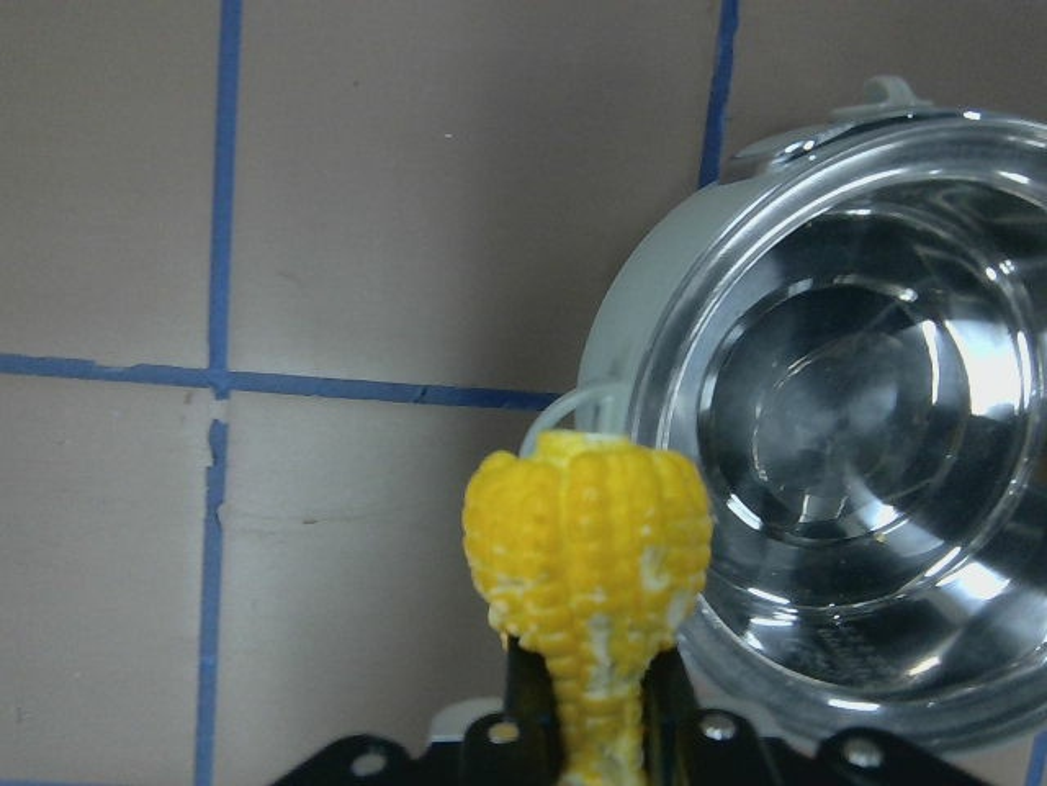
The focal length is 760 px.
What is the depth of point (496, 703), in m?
0.129
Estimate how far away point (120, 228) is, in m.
0.354
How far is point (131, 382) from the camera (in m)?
0.363
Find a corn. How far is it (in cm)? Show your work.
Position in the image: (586, 531)
Edges: (489, 608), (692, 608)
Size in the image = 692 − 489 = 203 px
Actual size ≈ 3.9 cm
Depth = focal length × actual size ÷ size in the image = 760 × 3.9 ÷ 203 = 14.6 cm
